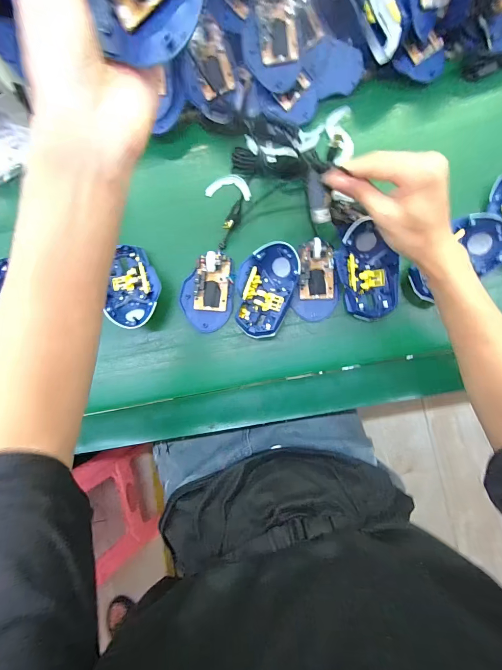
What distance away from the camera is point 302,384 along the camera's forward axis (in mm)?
421

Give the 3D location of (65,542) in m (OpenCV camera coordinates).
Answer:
(-0.119, 0.133, 0.201)

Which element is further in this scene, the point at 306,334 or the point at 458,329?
the point at 306,334

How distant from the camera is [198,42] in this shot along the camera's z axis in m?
0.389

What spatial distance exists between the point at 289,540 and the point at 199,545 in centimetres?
12.6

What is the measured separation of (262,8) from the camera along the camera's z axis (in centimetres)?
36.7

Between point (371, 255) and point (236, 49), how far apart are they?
0.313m

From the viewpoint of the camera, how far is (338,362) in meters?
0.419

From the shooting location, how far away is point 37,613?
16.2cm

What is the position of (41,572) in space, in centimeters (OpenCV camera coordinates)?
(-11.8, 13.4, 17.8)

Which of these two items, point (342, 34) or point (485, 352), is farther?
point (342, 34)

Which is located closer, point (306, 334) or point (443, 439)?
point (306, 334)

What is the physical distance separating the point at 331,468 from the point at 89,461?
80.4cm

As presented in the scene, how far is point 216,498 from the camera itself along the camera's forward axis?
426 millimetres

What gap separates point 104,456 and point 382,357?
911 millimetres

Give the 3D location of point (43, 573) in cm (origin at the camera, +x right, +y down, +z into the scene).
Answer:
(-11.7, 13.5, 17.8)

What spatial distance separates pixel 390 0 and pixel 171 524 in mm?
715

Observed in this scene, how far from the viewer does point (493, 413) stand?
0.323m

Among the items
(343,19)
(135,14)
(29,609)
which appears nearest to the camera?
(29,609)

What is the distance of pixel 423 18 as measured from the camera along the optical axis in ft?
1.247

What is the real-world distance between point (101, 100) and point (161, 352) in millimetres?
309

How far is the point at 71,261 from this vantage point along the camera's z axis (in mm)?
195

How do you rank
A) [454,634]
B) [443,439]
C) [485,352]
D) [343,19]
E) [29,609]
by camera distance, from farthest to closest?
[443,439] > [343,19] > [485,352] > [454,634] > [29,609]
